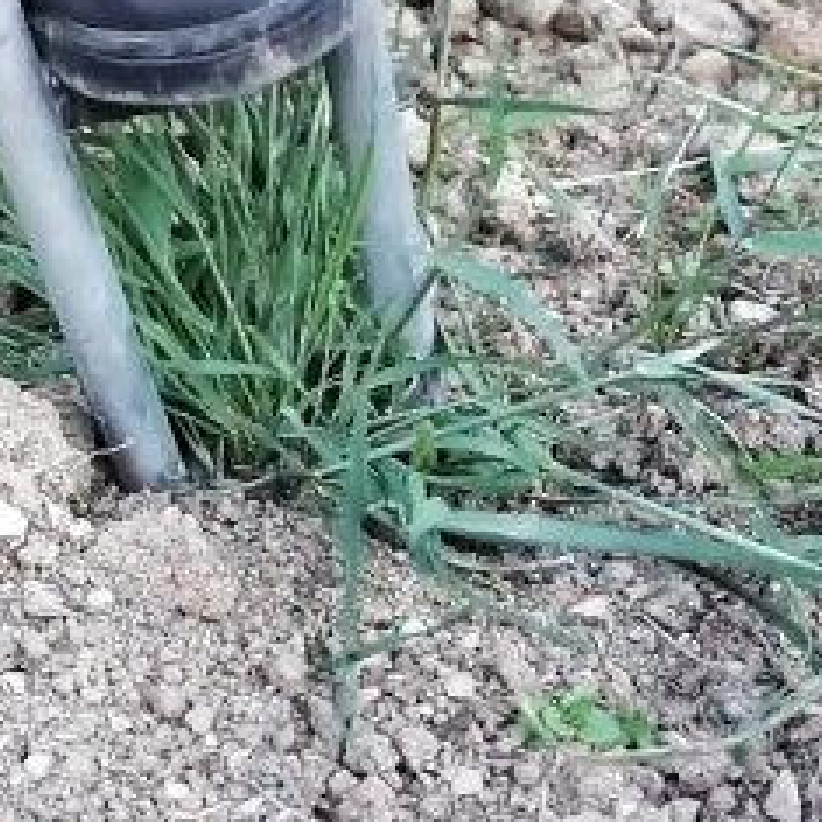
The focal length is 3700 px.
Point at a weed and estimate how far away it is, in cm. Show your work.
Pixel: (585, 722)
Edge pixels: (522, 715), (655, 729)
Size in pixels = sqrt((655 - 522)^2 + (729 - 715)^2) = 134 px
Physical size ≈ 5.2 cm
Distance = focal length * physical size / size in pixels = 3700 * 5.2 / 134 = 143.6 cm
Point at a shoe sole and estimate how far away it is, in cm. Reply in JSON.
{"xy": [148, 50], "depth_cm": 142.4}
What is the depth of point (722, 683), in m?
1.450
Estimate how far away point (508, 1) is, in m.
1.866
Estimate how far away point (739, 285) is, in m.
1.667
